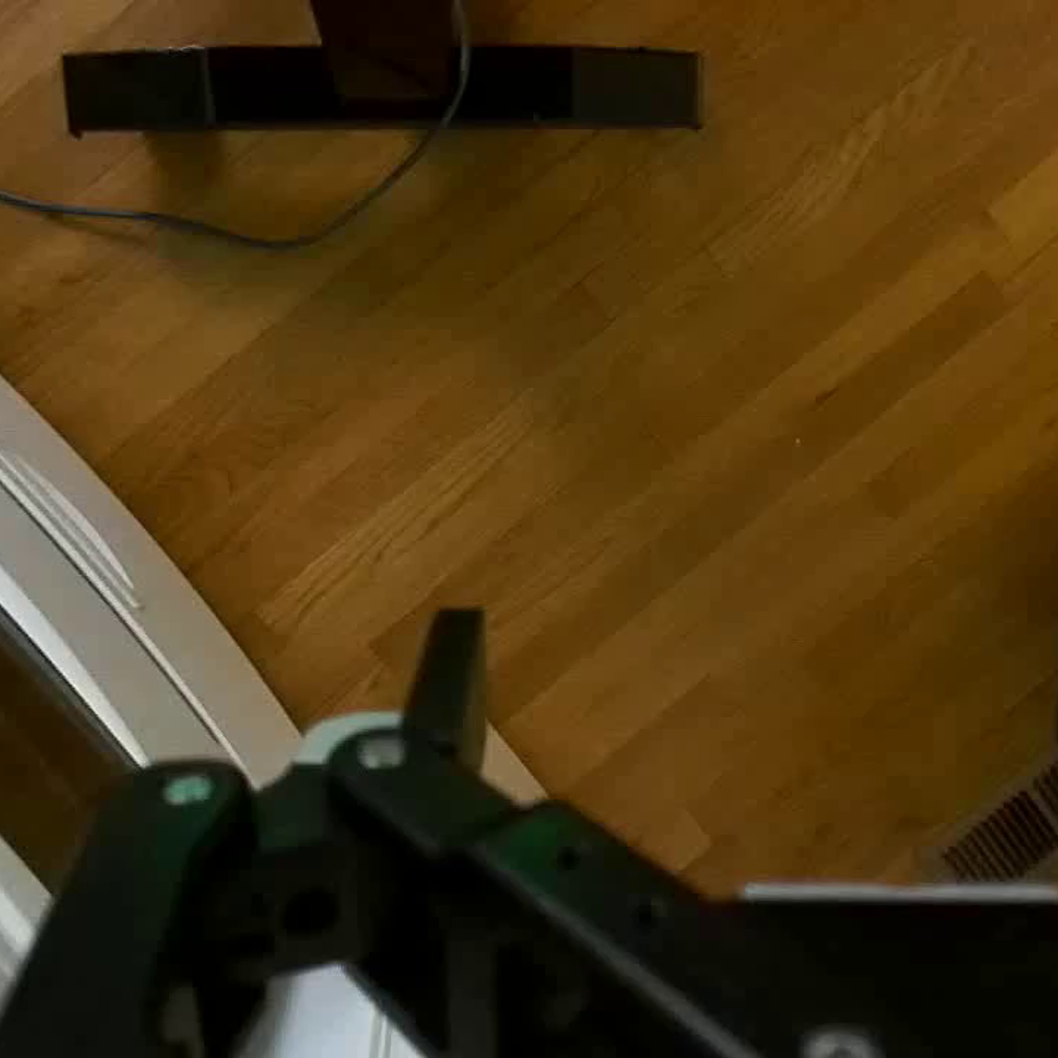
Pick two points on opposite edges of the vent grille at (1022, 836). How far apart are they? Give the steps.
Real size: about 9.6 cm
Edges: (997, 804), (1044, 864)
Apparent size = sqrt((1044 - 997)^2 + (864 - 804)^2) = 76 px
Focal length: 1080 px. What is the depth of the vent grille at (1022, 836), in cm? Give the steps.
Distance from the camera = focal length * real size / apparent size = 1080 * 9.6 / 76 = 136.4 cm
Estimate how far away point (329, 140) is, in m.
1.116
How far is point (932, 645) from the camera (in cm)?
124.3
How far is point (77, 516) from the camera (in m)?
0.927
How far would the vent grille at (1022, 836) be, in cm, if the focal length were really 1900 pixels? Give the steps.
Distance from the camera = focal length * real size / apparent size = 1900 * 9.6 / 76 = 240.0 cm
